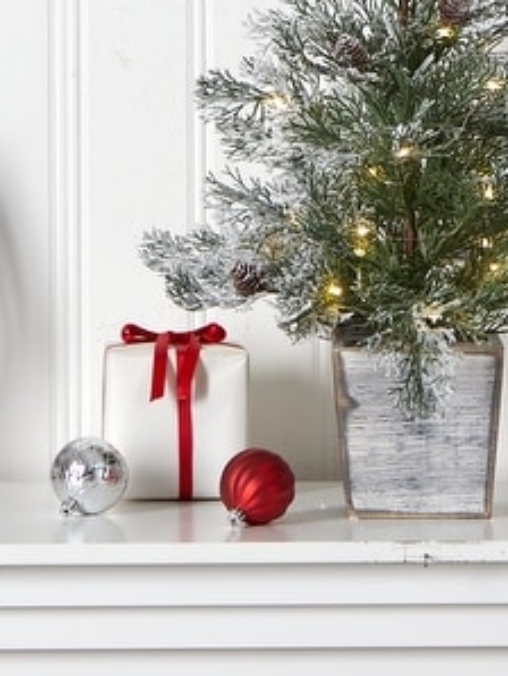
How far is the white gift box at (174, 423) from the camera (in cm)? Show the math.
Endpoints: (174, 332), (174, 501)
True size ≈ 13.9 cm
Size in pixels = 501 − 332 = 169 px
Focal length ≈ 4370 px
Distance from the camera = focal length × true size ÷ size in pixels = 4370 × 13.9 ÷ 169 = 359.4 cm
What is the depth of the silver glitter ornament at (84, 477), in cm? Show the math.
Endpoints: (87, 437), (87, 517)
True size ≈ 6.4 cm
Size in pixels = 517 − 437 = 80 px
Distance from the camera = focal length × true size ÷ size in pixels = 4370 × 6.4 ÷ 80 = 349.6 cm
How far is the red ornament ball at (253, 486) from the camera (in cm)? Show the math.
Endpoints: (257, 448), (257, 526)
True size ≈ 6.3 cm
Size in pixels = 526 − 448 = 78 px
Distance from the camera = focal length × true size ÷ size in pixels = 4370 × 6.3 ÷ 78 = 353.0 cm
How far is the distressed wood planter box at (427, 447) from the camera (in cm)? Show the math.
Endpoints: (465, 344), (465, 519)
True size ≈ 14.0 cm
Size in pixels = 519 − 344 = 175 px
Distance from the camera = focal length × true size ÷ size in pixels = 4370 × 14.0 ÷ 175 = 349.6 cm
